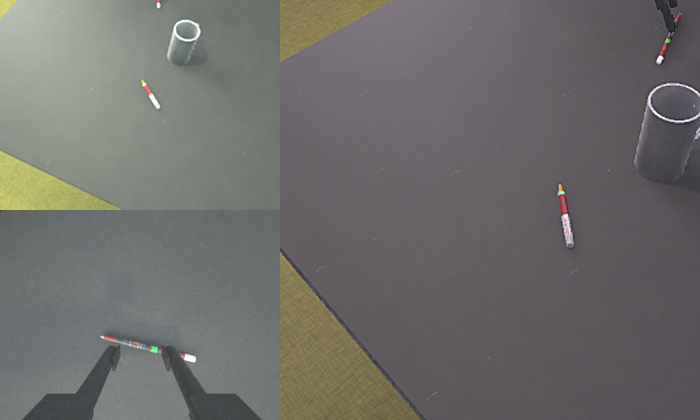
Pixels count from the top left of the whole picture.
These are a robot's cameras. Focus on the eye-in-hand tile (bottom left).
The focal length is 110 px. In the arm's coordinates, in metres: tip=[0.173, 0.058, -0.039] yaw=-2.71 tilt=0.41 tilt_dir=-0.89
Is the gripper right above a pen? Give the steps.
Pen: at (144, 346)
Going straight down, the gripper lands at: (143, 348)
Gap right in the picture: about 0.000 m
Gap up in the picture: about 0.002 m
Picture right, in the arm's axes = (cos(yaw), sin(yaw)) = (cos(-2.71), sin(-2.71)) = (-0.908, -0.418)
Picture up, in the arm's axes = (-sin(yaw), cos(yaw)) = (0.418, -0.908)
Move = gap right * picture right + gap up * picture up = 0.000 * (-0.908, -0.418) + 0.002 * (0.418, -0.908) = (0.001, -0.002) m
Goal = tip + move = (0.173, 0.058) + (0.001, -0.002) = (0.174, 0.056) m
Length of the move = sqrt(0.001^2 + (-0.002)^2) = 0.002 m
Lined up (within 0.02 m)? 0.002 < 0.02, so yes
